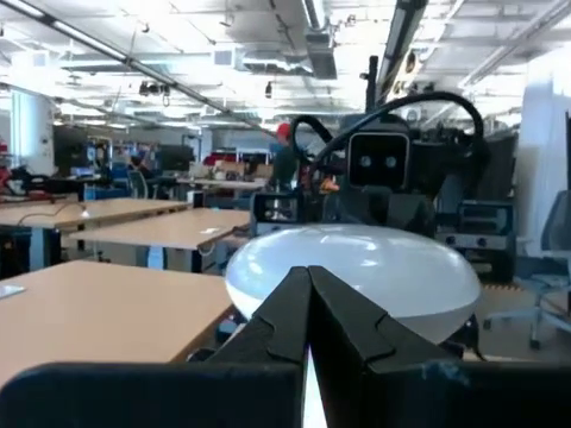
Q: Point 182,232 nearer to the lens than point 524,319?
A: yes
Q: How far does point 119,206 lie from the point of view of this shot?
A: ~10.4 ft
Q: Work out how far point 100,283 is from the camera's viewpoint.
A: ~3.9 ft
